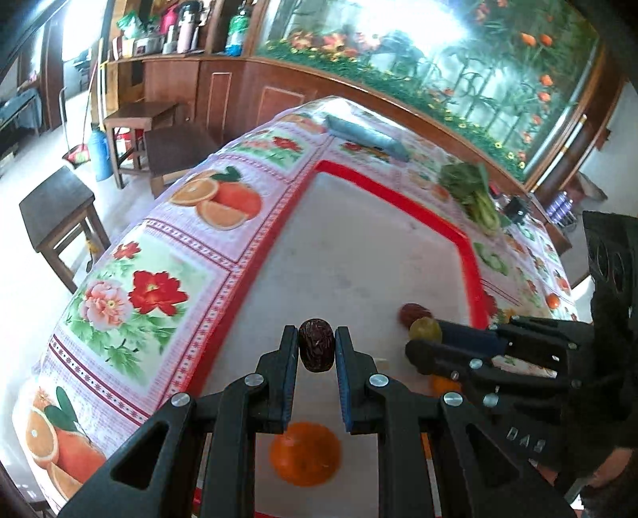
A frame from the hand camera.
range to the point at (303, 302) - 6.8 inches
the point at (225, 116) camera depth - 43.8 inches
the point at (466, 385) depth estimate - 3.7 inches
